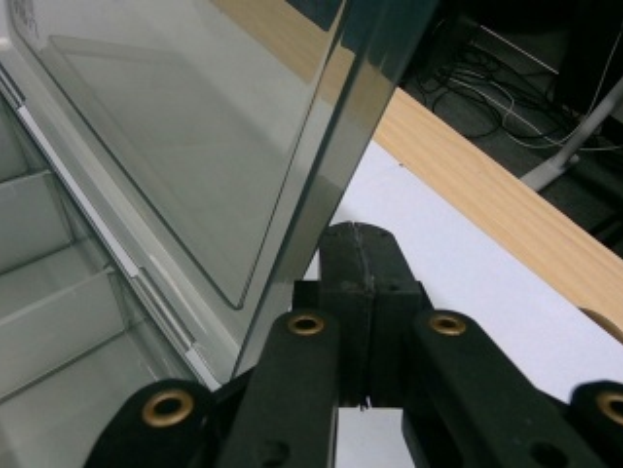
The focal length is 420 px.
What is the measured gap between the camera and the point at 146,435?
5.2cm

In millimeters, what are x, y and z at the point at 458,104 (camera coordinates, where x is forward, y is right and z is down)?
(1609, 563, -496)

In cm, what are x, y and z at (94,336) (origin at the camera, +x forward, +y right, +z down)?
(14.8, -7.6, 3.6)

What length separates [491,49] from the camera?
1887 mm

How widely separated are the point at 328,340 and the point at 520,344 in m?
0.164

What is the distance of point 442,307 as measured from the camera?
0.199 metres

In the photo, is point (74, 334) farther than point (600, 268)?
No

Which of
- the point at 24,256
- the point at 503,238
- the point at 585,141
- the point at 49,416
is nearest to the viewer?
the point at 49,416

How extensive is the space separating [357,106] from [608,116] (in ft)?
5.036

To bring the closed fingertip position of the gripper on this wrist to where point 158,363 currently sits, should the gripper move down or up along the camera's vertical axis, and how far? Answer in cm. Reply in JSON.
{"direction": "down", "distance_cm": 4.1}

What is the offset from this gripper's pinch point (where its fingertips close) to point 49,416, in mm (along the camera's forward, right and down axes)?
(26, -96, 53)

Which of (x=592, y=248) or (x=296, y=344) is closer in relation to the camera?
(x=296, y=344)

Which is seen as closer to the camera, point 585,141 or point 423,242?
point 423,242

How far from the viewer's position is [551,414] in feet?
0.168

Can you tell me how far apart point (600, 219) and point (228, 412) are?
1608 millimetres

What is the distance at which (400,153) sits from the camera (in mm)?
304

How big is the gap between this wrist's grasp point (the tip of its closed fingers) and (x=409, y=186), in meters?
0.149

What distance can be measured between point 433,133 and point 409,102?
0.130 ft

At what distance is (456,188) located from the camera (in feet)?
0.959

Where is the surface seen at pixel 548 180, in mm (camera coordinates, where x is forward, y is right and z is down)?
(1383, 782, -177)

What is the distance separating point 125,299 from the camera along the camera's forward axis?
14.4 cm

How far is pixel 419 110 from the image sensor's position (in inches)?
13.61

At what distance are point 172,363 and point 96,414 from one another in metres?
0.028

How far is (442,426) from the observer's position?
0.204 ft

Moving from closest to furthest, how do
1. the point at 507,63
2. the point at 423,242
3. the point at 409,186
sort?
1. the point at 423,242
2. the point at 409,186
3. the point at 507,63

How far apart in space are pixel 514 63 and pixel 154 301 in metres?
2.115

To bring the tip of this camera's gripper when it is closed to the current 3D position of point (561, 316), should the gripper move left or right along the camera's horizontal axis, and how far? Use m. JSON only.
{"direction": "right", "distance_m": 0.115}
